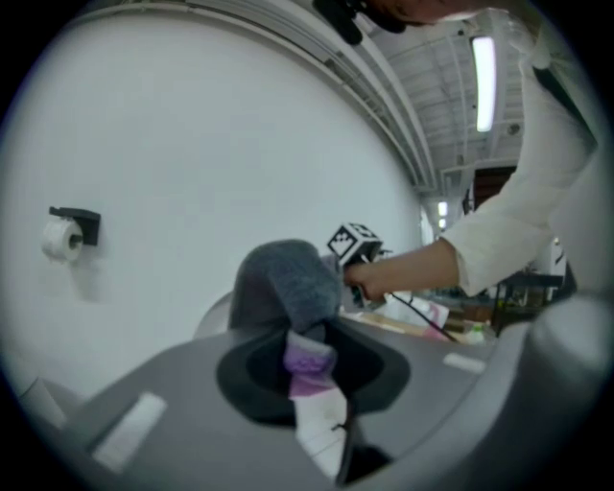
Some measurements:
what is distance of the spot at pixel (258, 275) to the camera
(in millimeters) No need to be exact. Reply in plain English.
101 millimeters.

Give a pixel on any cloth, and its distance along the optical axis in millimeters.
(283, 284), 95 millimeters

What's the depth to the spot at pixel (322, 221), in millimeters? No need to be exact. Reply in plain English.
The camera is 771 millimeters from the spot at pixel (322, 221).

